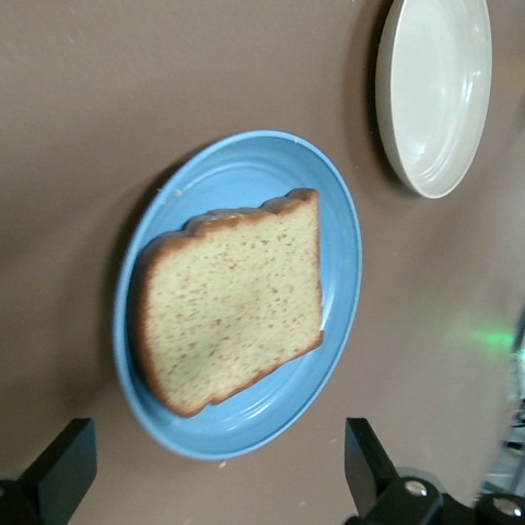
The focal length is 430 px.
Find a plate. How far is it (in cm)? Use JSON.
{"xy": [251, 168], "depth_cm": 26.3}
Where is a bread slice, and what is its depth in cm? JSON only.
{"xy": [226, 290], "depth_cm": 24.6}
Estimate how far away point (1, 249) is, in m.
0.180
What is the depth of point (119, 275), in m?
0.221
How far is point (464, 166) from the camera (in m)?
0.432
